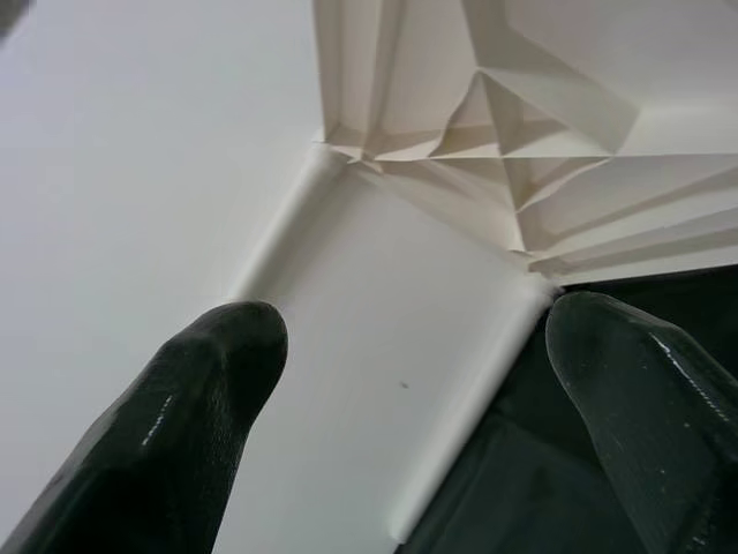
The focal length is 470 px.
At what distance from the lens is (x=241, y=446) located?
8.3 centimetres

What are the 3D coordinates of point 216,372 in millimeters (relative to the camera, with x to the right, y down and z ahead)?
(-24, 15, 71)

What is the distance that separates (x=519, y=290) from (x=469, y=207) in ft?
0.49

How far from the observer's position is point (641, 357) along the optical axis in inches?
2.86

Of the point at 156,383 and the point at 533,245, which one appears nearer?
the point at 156,383

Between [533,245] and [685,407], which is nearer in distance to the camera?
[685,407]

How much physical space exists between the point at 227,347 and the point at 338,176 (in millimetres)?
533

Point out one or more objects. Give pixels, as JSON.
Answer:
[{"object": "ribbed underside", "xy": [507, 117]}]

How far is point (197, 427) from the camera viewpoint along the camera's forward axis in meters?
0.06

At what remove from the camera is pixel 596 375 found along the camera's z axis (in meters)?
0.09

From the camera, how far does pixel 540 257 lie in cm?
61.8

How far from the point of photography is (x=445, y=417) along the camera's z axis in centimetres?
68.0

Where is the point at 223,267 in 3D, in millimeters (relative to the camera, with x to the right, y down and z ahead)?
(-185, -8, 572)

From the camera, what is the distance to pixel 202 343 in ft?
0.24

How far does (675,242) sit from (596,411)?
0.39 meters

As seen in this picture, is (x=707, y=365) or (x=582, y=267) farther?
(x=582, y=267)

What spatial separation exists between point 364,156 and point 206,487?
0.53 meters

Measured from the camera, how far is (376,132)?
1.717 ft
